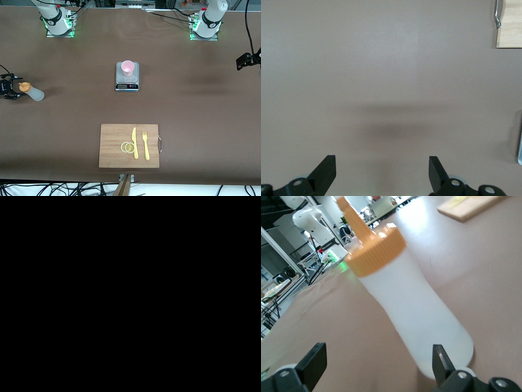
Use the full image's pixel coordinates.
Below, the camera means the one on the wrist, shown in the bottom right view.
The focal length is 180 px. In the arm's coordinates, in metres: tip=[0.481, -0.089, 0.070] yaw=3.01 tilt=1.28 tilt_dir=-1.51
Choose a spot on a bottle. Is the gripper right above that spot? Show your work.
Bottle: at (406, 305)
Where the gripper would land: (421, 390)
Offset right in the image ~ 0.042 m, ignoring height (the point only appears left of the landing spot because of the viewpoint)
Offset up in the image ~ 0.007 m
Image right, in the arm's axes = (cos(yaw), sin(yaw)) = (cos(3.01), sin(3.01)) = (-0.991, 0.131)
Image up, in the arm's axes = (-sin(yaw), cos(yaw)) = (-0.131, -0.991)
Move = offset right * image right + offset up * image up = 0.042 * (-0.991, 0.131) + 0.007 * (-0.131, -0.991) = (-0.043, -0.001) m
Goal = tip + move = (0.481, -0.089) + (-0.043, -0.001) = (0.438, -0.090) m
Distance to move = sqrt((-0.043)**2 + (-0.001)**2) = 0.043 m
Lined up (within 0.02 m)? 0.043 >= 0.02, so no
